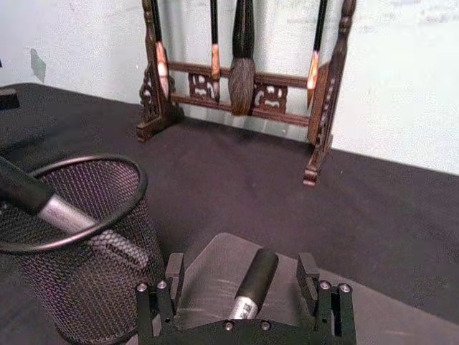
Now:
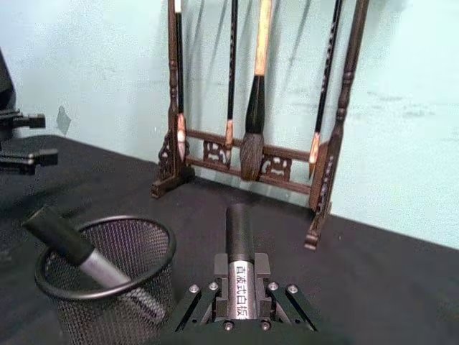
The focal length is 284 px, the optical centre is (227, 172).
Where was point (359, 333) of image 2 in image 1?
[361, 269]
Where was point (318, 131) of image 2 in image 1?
[317, 49]
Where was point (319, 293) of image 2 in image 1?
[319, 231]
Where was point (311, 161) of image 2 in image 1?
[309, 87]
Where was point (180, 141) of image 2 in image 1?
[162, 76]
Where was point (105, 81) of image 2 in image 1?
[73, 13]
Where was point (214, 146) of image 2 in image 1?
[201, 78]
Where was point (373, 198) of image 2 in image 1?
[379, 127]
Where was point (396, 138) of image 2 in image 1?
[411, 53]
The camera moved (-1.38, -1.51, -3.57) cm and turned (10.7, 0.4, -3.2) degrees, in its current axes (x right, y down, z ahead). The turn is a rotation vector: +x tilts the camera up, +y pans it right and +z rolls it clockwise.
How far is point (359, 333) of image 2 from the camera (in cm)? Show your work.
In image 1: (361, 269)
Lens distortion: small
Without the rotation = (361, 269) rotated by (-10.7, -0.4, 3.2) degrees = (363, 341)
Parallax in y = 341 - 333 = 8 px, too small to triangulate
Depth by eye ≈ 24.3 cm
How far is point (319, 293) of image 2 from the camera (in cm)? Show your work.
In image 1: (319, 231)
Lens distortion: small
Without the rotation = (319, 231) rotated by (-10.7, -0.4, 3.2) degrees = (317, 294)
Parallax in x = 317 - 319 = -2 px, too small to triangulate
Depth by eye ≈ 28.3 cm
